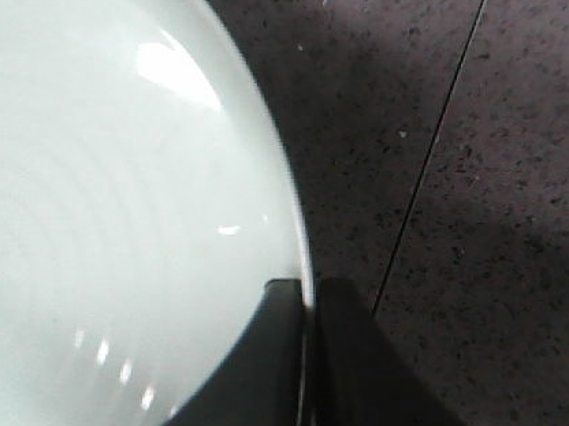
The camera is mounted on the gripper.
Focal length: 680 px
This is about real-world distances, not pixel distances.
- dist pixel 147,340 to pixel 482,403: 130 millimetres
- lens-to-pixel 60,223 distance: 157 millimetres
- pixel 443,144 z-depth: 236 millimetres
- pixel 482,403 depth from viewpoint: 231 millimetres
